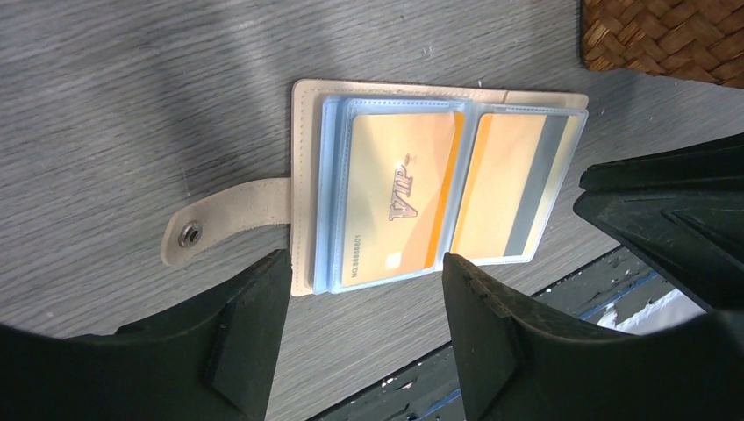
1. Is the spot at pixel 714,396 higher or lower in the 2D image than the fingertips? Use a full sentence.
The spot at pixel 714,396 is lower in the 2D image.
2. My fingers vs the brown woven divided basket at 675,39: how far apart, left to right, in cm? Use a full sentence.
The lateral move that lines the hand up with the brown woven divided basket is 12.5cm right.
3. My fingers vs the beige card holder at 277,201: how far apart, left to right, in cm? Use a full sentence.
The lateral move that lines the hand up with the beige card holder at 277,201 is 3.7cm left.
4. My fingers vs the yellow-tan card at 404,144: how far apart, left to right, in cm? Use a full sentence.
The lateral move that lines the hand up with the yellow-tan card at 404,144 is 1.7cm right.
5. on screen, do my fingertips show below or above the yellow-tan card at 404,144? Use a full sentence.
The fingertips appear below the yellow-tan card at 404,144 in the picture.
